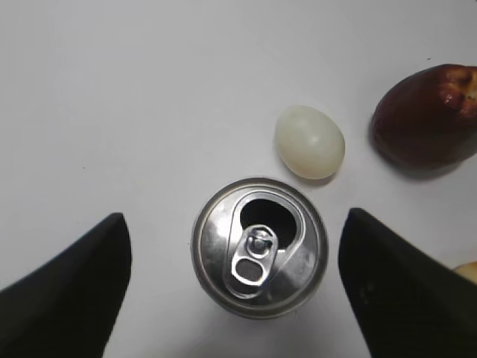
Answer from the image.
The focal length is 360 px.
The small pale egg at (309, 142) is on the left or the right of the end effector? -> right
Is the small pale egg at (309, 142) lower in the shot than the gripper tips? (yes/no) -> no
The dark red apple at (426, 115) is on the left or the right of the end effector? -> right
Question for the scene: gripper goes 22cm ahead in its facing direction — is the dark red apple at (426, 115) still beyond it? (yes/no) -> no
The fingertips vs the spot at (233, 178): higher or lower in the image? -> lower
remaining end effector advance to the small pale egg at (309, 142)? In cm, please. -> about 11cm
